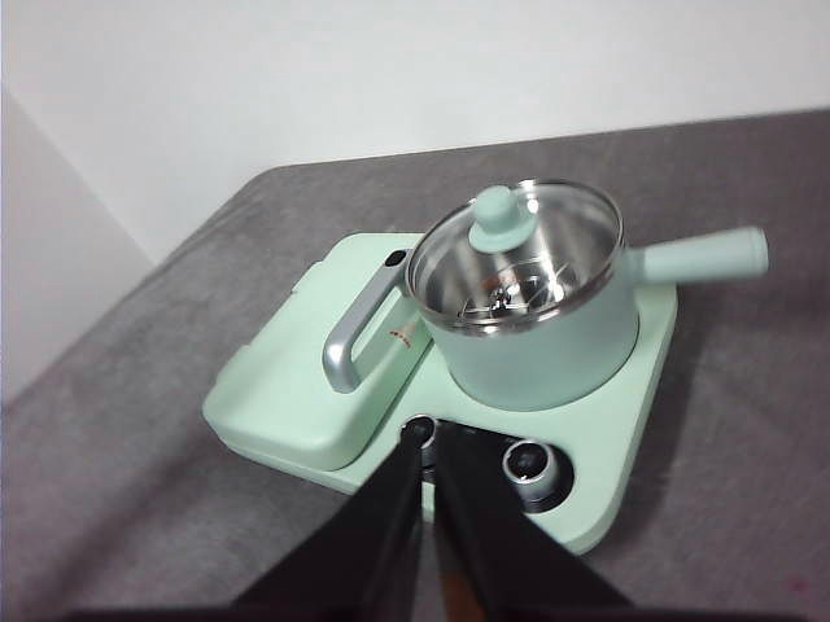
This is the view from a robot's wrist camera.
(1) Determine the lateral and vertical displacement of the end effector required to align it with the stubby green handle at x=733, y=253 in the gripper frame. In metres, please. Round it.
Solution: 0.20 m to the right and 0.03 m down
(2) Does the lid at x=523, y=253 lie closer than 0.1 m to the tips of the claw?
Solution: no
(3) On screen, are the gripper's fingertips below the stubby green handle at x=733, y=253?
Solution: yes
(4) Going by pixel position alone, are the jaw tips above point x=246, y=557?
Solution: yes
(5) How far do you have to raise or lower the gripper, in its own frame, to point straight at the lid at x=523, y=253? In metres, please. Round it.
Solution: 0.04 m down
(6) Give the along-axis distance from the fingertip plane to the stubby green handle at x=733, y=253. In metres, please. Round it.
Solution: ~0.26 m
